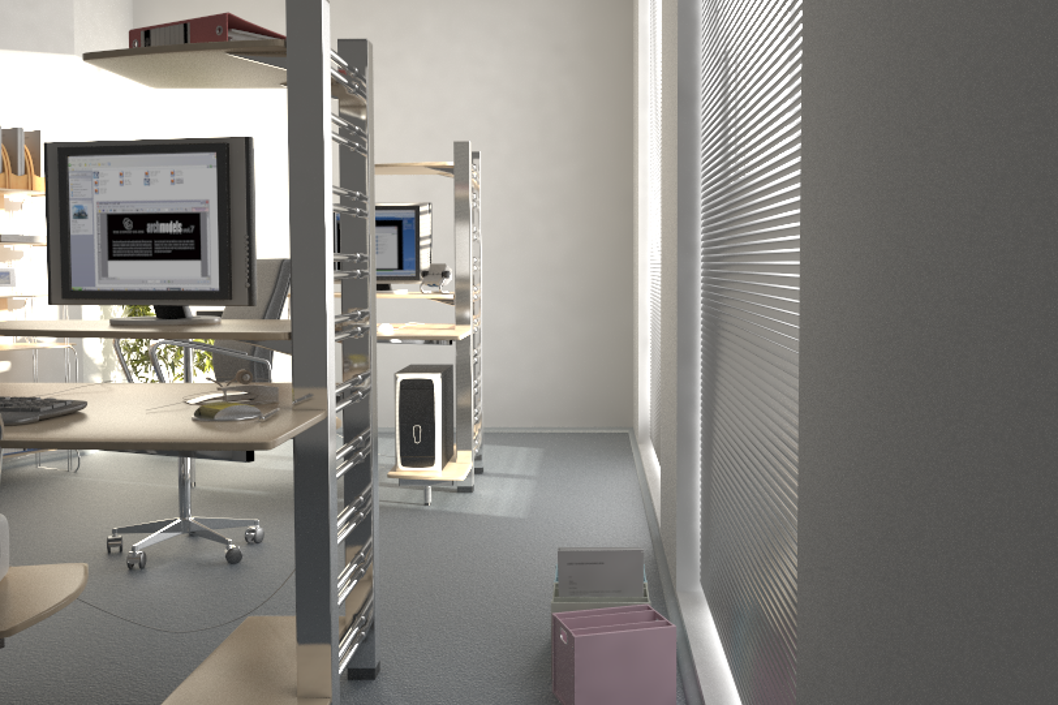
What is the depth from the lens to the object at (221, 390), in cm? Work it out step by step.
Edge pixels: (188, 404), (250, 373)
True size across the view ≈ 15.0 cm
Size in the image = √((250 - 188)² + (404 - 373)²) = 69 px
Focal length ≈ 1160 px
Depth = focal length · true size / size in the image = 1160 · 15.0 / 69 = 252.2 cm
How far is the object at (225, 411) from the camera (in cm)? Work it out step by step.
Edge pixels: (194, 413), (264, 415)
True size across the view ≈ 13.6 cm
Size in the image = √((264 - 194)² + (415 - 413)²) = 70 px
Depth = focal length · true size / size in the image = 1160 · 13.6 / 70 = 225.4 cm
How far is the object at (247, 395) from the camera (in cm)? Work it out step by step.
Edge pixels: (223, 394), (279, 394)
True size across the view ≈ 11.6 cm
Size in the image = 279 - 223 = 56 px
Depth = focal length · true size / size in the image = 1160 · 11.6 / 56 = 240.3 cm
